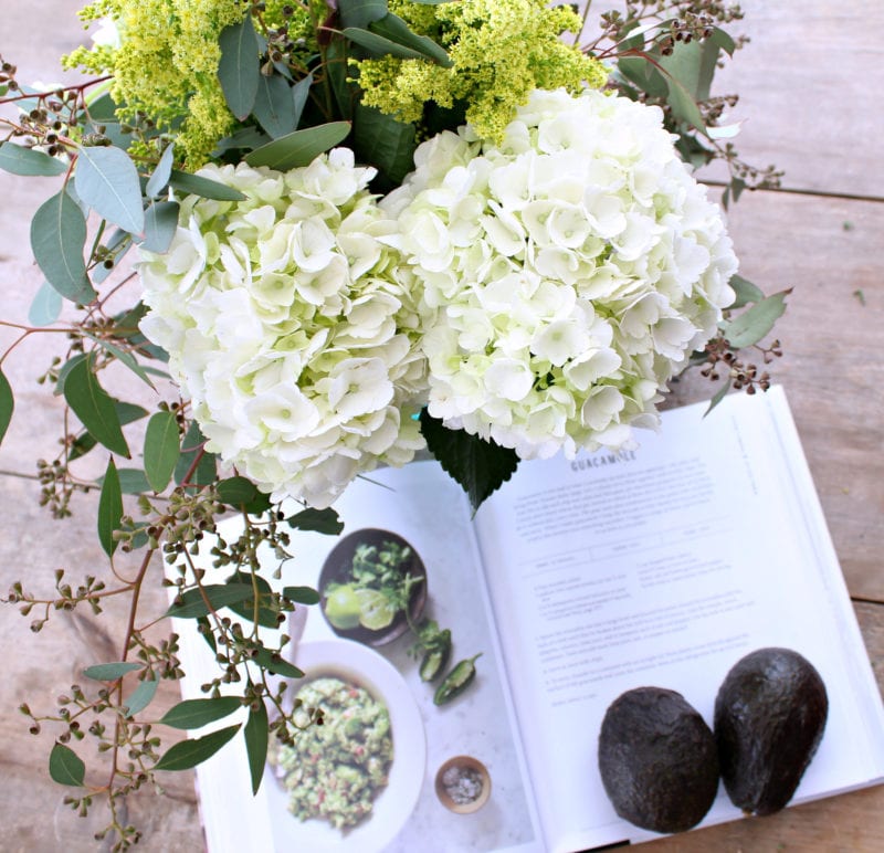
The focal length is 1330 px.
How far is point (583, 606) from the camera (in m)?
0.857
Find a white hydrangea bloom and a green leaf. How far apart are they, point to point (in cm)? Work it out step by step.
White hydrangea bloom: pixel (560, 273), depth ≈ 60.0 cm
Green leaf: pixel (62, 246), depth ≈ 61.8 cm
Offset in the image plane ≈ 23.1 cm
Depth offset = 61.8 − 60.0 = 1.8 cm
Distance = √(offset in the image plane² + depth offset²) = √(23.1² + 1.8²) = 23.2 cm
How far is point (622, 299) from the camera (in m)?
0.604
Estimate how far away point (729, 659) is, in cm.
85.0
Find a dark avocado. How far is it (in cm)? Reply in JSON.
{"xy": [768, 726], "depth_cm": 80.6}
